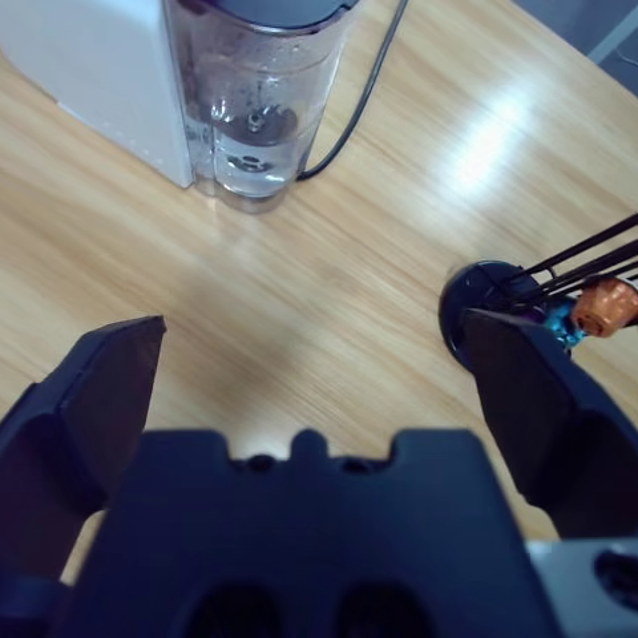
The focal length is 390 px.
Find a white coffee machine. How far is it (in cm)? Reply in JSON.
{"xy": [209, 87], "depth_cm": 20.9}
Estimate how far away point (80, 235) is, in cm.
30.0
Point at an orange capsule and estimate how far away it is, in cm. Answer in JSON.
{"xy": [610, 302], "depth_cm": 21.7}
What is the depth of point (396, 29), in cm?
39.8
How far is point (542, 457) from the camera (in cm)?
8.1
